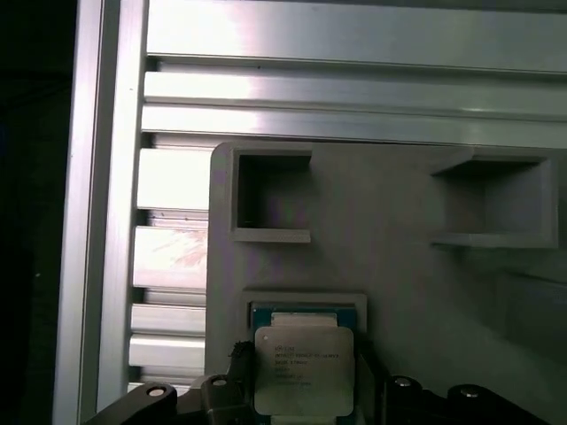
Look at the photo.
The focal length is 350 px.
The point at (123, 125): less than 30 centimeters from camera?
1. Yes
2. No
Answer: 1
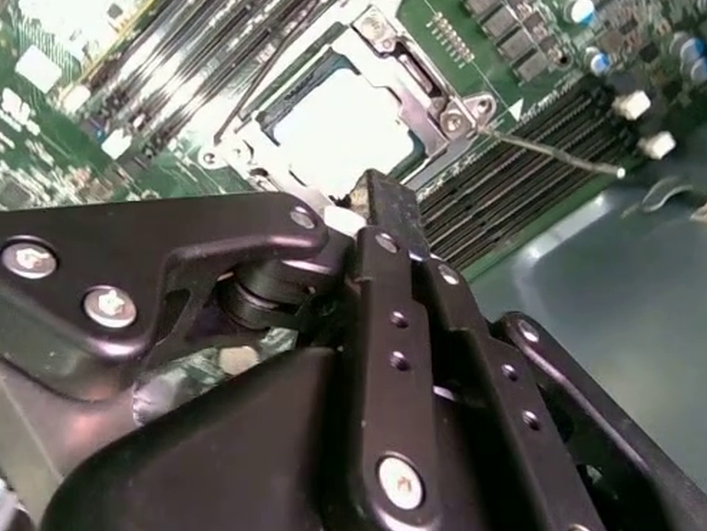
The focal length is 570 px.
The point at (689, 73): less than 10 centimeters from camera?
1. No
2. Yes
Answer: 1
